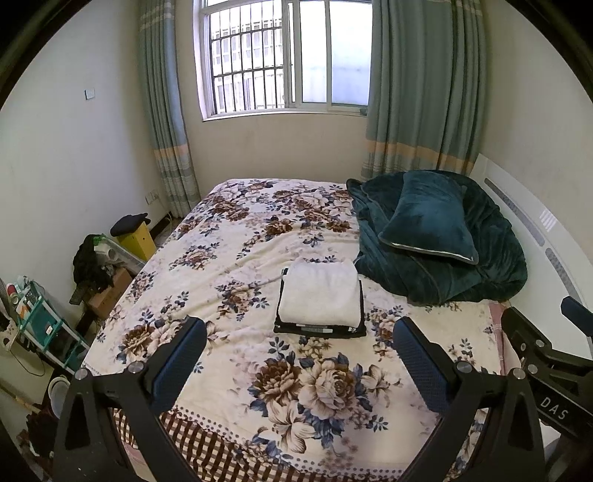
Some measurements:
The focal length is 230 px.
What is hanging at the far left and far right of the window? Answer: Long grey-green curtains hang there.
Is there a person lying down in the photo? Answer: No, nobody is lying down in the photo.
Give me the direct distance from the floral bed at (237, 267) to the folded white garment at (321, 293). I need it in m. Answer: Approximately 0.432 m
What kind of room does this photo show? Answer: It shows a bedroom.
